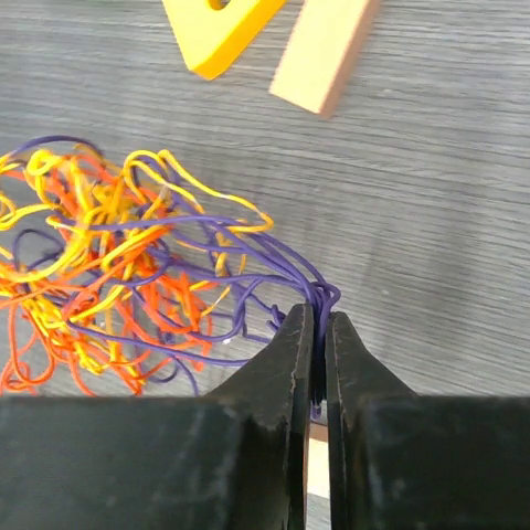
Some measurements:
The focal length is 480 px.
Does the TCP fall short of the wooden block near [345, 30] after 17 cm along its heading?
no
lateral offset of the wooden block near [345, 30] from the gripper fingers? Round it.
right: 1 cm
